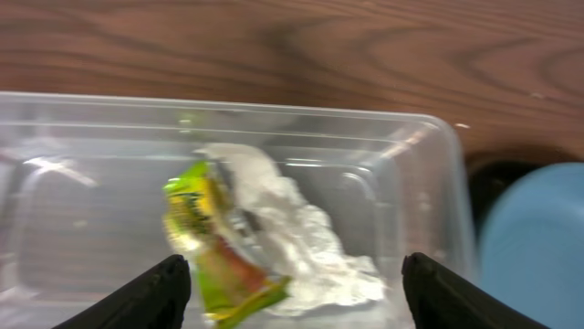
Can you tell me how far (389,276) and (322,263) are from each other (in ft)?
0.28

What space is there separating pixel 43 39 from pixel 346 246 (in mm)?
334

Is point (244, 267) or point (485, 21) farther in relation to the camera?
point (485, 21)

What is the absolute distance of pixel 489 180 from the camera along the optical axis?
0.28m

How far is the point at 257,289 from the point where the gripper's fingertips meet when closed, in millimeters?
102

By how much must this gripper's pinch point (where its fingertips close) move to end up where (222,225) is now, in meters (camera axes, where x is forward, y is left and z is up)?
(0.115, 0.050, -0.009)

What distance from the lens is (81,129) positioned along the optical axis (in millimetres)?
251

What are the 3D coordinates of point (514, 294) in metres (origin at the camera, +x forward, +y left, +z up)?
(0.254, -0.191, -0.113)

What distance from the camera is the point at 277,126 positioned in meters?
0.26

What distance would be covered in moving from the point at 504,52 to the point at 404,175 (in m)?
0.19

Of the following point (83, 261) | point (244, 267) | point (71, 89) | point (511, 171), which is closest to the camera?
point (244, 267)

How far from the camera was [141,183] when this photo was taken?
249 millimetres

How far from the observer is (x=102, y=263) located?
0.23 meters

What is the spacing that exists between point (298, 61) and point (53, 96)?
0.22 m

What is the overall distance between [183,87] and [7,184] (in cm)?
16.0

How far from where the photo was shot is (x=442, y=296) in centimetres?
7.3

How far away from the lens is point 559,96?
312 mm

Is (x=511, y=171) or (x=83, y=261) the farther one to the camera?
(x=511, y=171)

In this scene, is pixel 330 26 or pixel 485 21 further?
pixel 485 21

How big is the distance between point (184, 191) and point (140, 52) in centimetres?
14.8

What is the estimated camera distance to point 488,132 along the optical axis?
293mm

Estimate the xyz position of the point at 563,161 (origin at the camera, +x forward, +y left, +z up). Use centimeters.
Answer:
(29.4, -27.0, 0.3)

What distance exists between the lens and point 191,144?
0.848 feet

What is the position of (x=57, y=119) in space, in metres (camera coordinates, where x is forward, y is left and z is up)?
(0.246, 0.199, 0.038)

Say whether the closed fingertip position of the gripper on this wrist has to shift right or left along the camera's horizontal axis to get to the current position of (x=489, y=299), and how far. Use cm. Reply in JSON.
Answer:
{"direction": "right", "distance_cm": 4.4}

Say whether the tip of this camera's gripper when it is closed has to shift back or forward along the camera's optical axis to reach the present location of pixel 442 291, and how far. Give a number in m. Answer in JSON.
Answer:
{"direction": "back", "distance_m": 0.022}

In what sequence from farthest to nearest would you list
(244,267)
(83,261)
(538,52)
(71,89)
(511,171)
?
(538,52) → (511,171) → (71,89) → (83,261) → (244,267)
